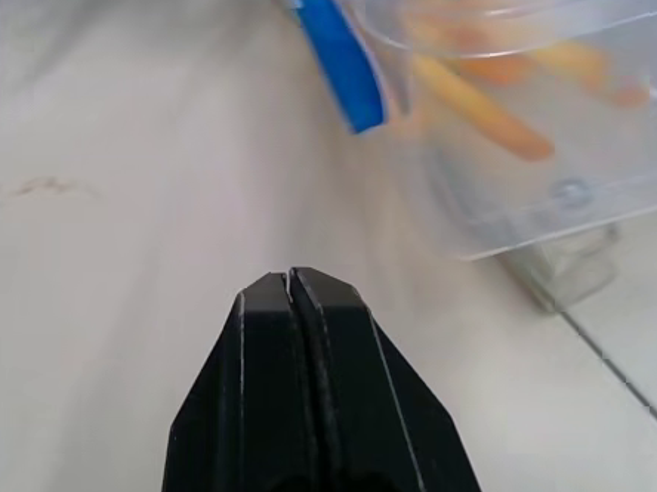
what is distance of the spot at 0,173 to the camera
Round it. about 23 centimeters
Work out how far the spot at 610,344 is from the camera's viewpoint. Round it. about 16 centimeters
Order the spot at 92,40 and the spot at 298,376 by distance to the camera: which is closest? the spot at 298,376
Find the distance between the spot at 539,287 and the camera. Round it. about 17 centimeters
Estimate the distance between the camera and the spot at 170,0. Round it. about 28 centimeters
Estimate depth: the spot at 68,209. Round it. about 21 centimeters
